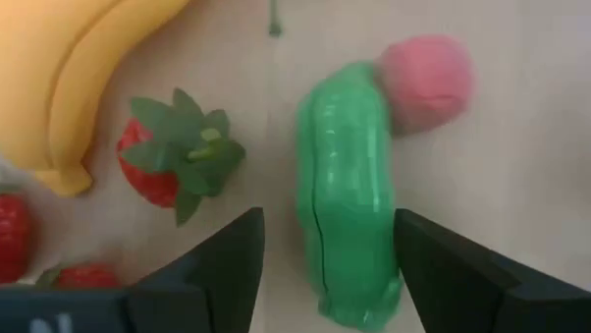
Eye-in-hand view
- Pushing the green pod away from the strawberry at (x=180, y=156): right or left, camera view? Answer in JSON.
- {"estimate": "right"}
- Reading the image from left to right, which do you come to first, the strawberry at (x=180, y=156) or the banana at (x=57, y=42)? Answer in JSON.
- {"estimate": "the banana"}
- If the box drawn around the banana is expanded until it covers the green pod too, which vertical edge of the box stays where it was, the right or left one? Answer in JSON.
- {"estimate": "left"}
